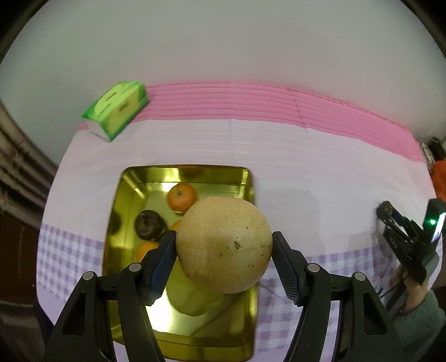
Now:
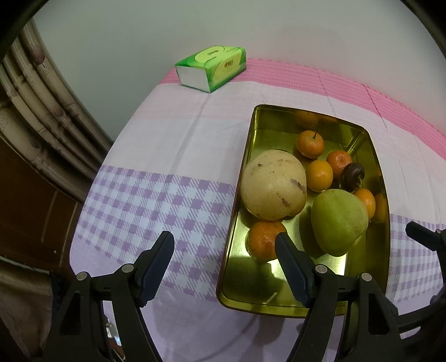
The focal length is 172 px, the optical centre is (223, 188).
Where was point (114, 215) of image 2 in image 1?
[56, 267]
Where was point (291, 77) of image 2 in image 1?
[194, 102]
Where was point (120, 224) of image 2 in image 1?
[61, 274]
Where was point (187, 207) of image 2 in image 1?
[93, 262]
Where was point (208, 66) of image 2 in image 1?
[101, 119]
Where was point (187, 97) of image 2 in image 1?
[93, 148]
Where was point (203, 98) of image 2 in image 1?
[103, 150]
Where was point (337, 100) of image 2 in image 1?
[241, 121]
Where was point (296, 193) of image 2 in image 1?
hidden
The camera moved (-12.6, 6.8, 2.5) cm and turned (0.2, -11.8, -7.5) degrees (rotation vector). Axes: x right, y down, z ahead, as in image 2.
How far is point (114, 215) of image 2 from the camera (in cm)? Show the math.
Same point in image 1: (56, 267)
Lens distortion: too large to triangulate
Depth: about 20.6 cm
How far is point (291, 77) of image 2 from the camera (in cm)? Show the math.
Same point in image 1: (194, 102)
Lens distortion: too large to triangulate
Depth: about 30.8 cm
